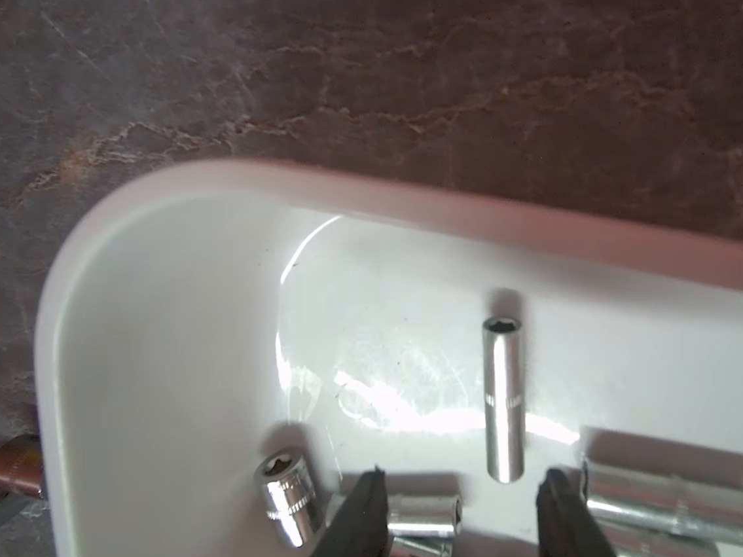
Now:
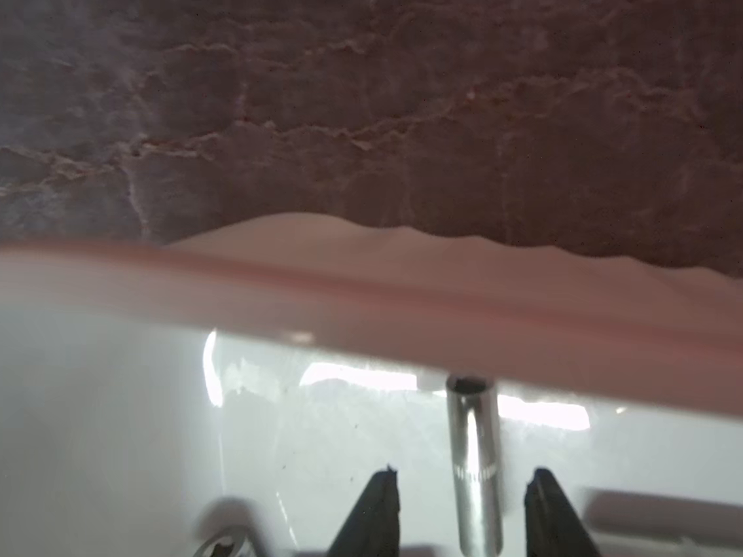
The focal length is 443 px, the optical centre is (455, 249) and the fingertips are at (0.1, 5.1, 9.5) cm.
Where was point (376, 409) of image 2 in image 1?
[416, 348]
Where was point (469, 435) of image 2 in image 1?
[494, 369]
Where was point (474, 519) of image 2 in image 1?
[500, 443]
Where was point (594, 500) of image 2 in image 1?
[598, 438]
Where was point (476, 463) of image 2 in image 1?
[503, 394]
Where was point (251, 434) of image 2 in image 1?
[312, 368]
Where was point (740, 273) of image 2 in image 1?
[728, 240]
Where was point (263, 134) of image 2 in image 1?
[339, 118]
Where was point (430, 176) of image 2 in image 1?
[469, 155]
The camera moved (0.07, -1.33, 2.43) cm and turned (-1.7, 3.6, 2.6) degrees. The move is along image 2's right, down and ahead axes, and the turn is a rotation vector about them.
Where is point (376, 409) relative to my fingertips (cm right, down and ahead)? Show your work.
Same point in image 1: (416, 348)
Lens distortion: small
Without the rotation = (416, 348) rotated by (1.7, -3.6, -2.6) degrees = (392, 337)
Disparity in y = 337 - 409 = -72 px
Pixels from centre = 337 - 249 = 88 px
Depth = (focal length × move down - pixels from centre × move ahead) / disparity = (443 × (-1.33) - 88 × 2.43) / (-72) = (-589.19 - 213.84) / (-72) = -803.03 / (-72) = 11.2 cm
Right of the camera ≈ -2.0 cm
Down from the camera ≈ 3.8 cm
From the fingertips = (right, down, depth) - fingertips = (-2.0, 3.8, 11.2) - (0.1, 5.1, 9.5) = (-2.1, -1.3, 1.7) cm
Between the fingers? no
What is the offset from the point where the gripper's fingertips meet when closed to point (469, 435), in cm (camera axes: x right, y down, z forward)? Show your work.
Same point in image 1: (494, 369)
Lens distortion: small
Without the rotation = (494, 369) rotated by (1.7, -3.6, -2.6) degrees = (471, 353)
Disparity in y = 353 - 435 = -82 px
Pixels from centre = 353 - 249 = 104 px
Depth = (focal length × move down - pixels from centre × move ahead) / disparity = (443 × (-1.33) - 104 × 2.43) / (-82) = (-589.19 - 252.72) / (-82) = -841.91 / (-82) = 10.3 cm
Right of the camera ≈ 0.3 cm
Down from the camera ≈ 4.0 cm
From the fingertips = (right, down, depth) - fingertips = (0.3, 4.0, 10.3) - (0.1, 5.1, 9.5) = (0.2, -1.1, 0.8) cm
Between the fingers? maybe
